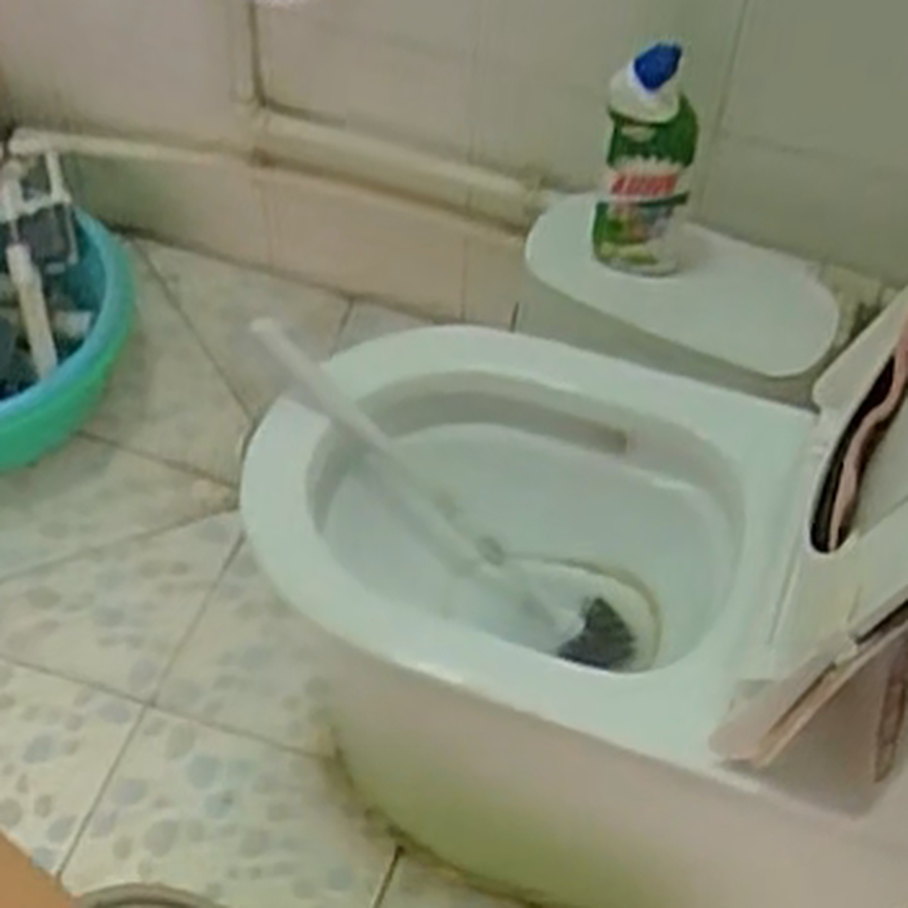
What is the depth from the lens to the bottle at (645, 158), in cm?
137.1
